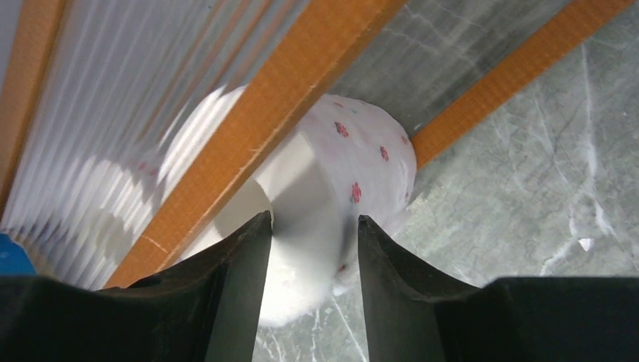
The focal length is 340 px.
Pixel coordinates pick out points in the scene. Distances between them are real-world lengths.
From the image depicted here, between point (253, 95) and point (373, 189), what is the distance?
3.02 inches

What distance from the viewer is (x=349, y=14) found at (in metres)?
0.093

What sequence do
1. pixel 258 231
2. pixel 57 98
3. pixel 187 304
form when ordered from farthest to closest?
pixel 57 98, pixel 258 231, pixel 187 304

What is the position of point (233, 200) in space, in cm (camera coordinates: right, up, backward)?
(-3.9, -0.9, -15.4)

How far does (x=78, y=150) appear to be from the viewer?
20.7 cm

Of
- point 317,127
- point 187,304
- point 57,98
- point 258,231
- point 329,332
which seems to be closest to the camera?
point 187,304

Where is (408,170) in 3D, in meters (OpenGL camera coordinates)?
(0.057, 0.007, -0.213)

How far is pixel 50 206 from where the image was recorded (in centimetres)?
22.7

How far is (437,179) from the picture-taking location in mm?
247

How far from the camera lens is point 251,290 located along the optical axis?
0.356 ft

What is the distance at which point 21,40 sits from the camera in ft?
0.572

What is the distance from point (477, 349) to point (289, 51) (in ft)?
0.307

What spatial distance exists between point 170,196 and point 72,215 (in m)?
0.124

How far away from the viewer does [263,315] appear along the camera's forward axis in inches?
6.18

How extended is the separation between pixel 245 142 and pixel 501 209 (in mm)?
192

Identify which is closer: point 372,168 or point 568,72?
point 372,168

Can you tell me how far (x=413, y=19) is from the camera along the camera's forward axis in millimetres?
228

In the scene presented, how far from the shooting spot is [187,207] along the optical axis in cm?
14.3

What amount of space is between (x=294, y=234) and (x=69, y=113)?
156 millimetres

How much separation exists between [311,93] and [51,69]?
16.3 cm

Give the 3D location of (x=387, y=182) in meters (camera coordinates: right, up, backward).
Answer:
(0.036, -0.001, -0.181)

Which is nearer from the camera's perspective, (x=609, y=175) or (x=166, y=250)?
(x=166, y=250)

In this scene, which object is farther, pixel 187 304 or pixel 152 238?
pixel 152 238
